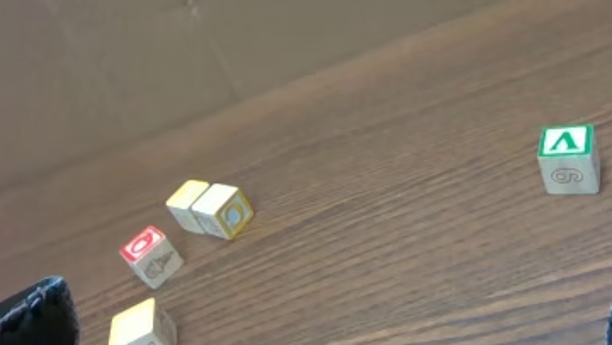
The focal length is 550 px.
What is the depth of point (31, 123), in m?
0.674
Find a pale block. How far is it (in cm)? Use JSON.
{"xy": [141, 328], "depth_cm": 34.0}
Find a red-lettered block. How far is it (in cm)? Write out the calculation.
Location: (148, 252)
Opposite edges: (135, 238), (169, 276)
Size in pixels = √((169 - 135)² + (276 - 238)²) = 51 px
Physical size ≈ 3.9 cm
Distance = focal length · physical size / size in pixels = 550 · 3.9 / 51 = 42.1 cm
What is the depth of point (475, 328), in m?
0.286
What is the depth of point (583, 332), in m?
0.262
